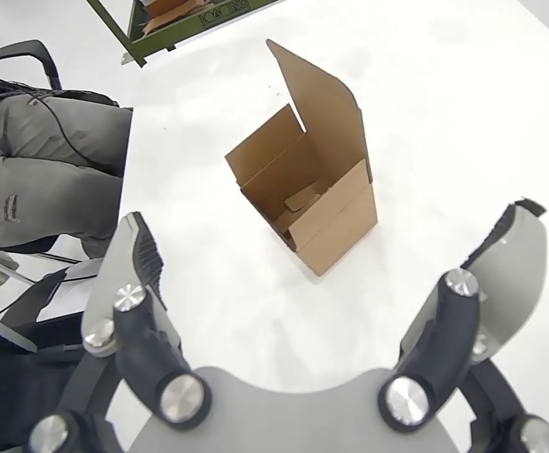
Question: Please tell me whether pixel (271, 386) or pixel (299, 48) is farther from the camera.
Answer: Pixel (299, 48).

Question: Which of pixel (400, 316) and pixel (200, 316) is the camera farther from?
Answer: Pixel (200, 316).

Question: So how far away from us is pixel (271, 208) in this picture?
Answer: Approximately 31.1 cm.

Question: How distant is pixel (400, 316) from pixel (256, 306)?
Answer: Approximately 13.7 cm.

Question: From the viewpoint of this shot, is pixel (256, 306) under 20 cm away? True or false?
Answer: False.

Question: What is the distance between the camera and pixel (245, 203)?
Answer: Approximately 35.6 cm.

